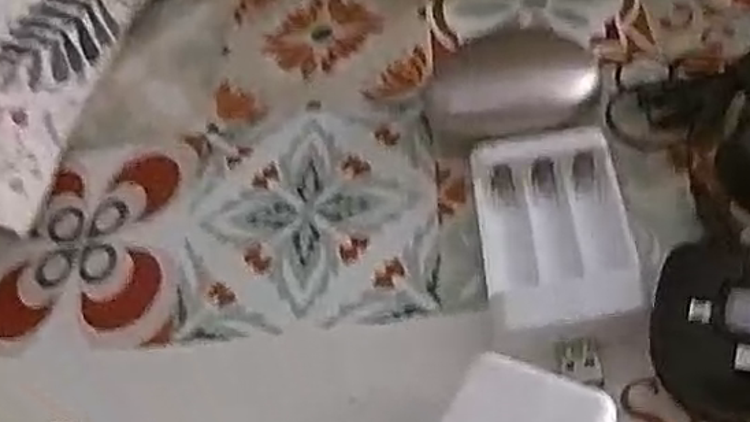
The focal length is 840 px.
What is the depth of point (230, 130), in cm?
33.3
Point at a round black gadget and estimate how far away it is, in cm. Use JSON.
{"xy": [745, 329], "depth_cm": 21.3}
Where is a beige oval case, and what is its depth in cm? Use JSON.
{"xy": [519, 82], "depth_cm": 29.1}
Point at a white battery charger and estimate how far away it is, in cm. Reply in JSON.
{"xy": [560, 233], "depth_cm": 26.7}
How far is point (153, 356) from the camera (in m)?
0.27
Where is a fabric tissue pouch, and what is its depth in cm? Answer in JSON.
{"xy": [19, 62], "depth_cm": 30.7}
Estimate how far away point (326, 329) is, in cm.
26.6
